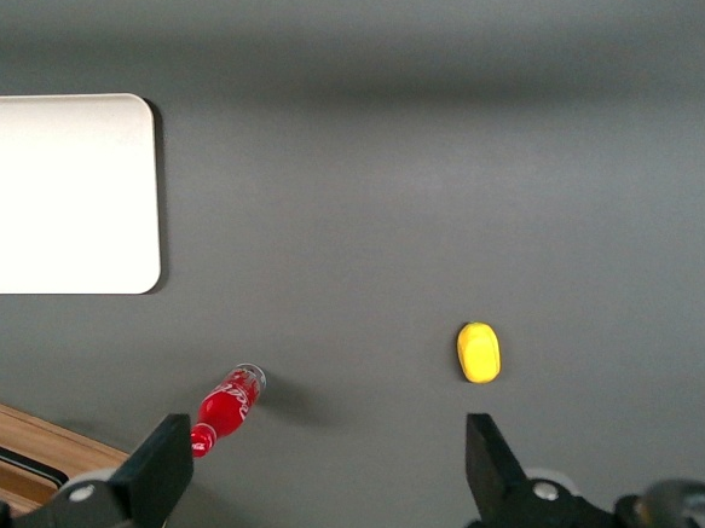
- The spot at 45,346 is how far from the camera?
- 65.6 centimeters.
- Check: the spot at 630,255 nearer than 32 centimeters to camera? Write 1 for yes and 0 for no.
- 0
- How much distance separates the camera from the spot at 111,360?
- 65.4 centimeters.
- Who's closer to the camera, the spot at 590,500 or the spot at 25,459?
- The spot at 25,459.
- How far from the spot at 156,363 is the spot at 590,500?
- 64.2 centimeters.
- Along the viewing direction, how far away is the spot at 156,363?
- 65.3 centimeters.
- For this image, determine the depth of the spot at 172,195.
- 62.7 centimeters.
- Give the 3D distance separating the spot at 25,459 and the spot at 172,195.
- 36.2 centimeters.
